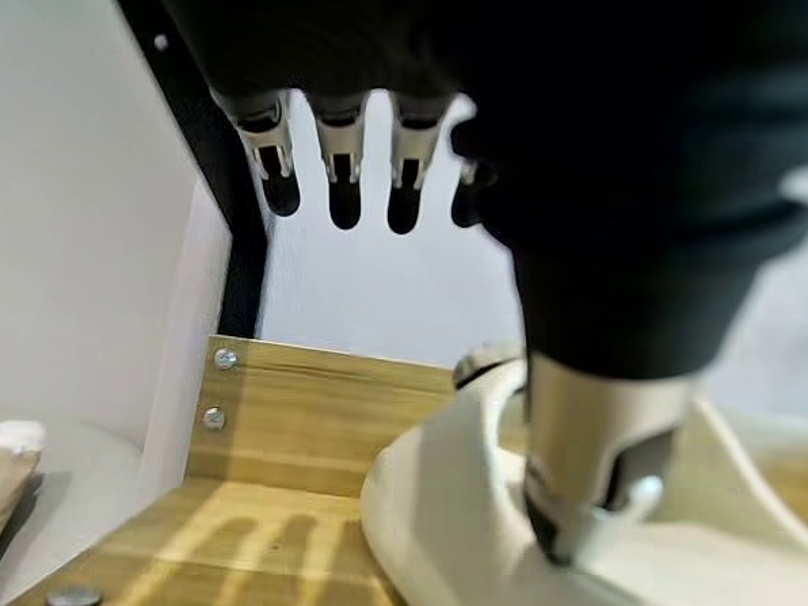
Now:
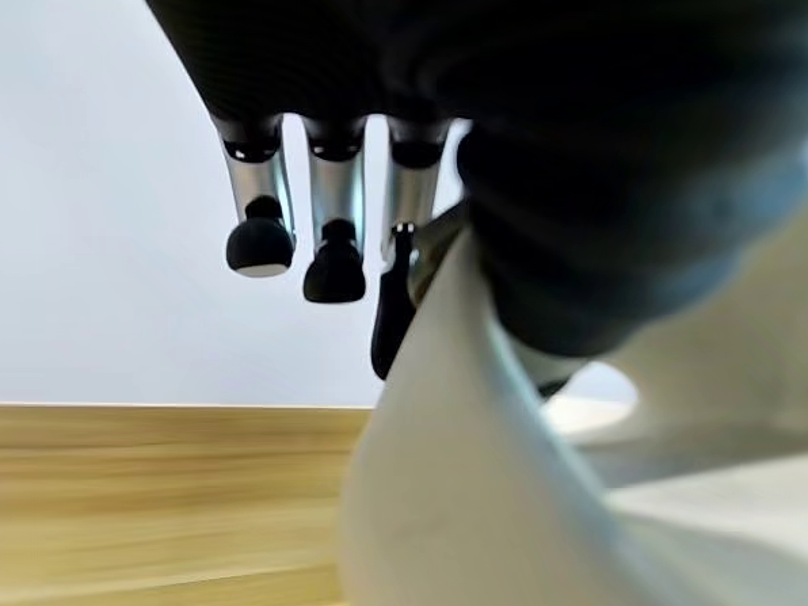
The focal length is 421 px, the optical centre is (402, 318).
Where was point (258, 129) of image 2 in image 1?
on the gripper
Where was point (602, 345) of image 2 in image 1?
on the gripper
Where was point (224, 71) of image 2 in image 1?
on the gripper
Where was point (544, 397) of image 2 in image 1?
on the gripper
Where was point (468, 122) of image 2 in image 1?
on the gripper
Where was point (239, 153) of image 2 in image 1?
on the gripper
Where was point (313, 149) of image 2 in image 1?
on the gripper
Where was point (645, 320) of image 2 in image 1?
on the gripper
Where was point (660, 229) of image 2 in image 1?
on the gripper
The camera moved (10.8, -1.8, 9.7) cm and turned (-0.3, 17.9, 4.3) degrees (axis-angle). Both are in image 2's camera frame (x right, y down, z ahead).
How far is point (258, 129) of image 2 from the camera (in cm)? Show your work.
Match in image 1: it moves with the camera, so can't triangulate
Depth by eye ≈ 9.5 cm
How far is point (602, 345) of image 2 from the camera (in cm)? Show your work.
Match in image 1: it moves with the camera, so can't triangulate
Depth by eye ≈ 6.8 cm
